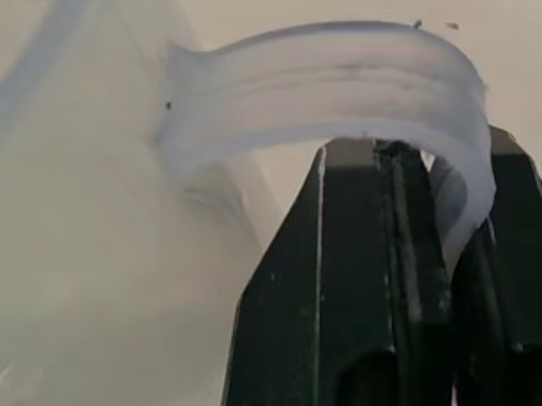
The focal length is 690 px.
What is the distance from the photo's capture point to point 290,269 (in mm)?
65

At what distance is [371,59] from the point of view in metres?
0.07

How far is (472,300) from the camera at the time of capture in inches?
2.49

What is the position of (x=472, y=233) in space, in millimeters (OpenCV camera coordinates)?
(19, 3, 65)

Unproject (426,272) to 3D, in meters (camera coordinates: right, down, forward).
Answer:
(0.014, 0.006, 0.062)

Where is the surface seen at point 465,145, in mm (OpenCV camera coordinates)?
(19, -5, 65)

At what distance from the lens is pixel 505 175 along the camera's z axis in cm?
6.9

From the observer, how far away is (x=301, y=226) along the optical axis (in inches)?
2.67

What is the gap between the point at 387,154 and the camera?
0.07m

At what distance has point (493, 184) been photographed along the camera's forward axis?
66 mm

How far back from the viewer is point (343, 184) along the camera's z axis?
0.07 metres

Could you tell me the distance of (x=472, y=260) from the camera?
64 millimetres
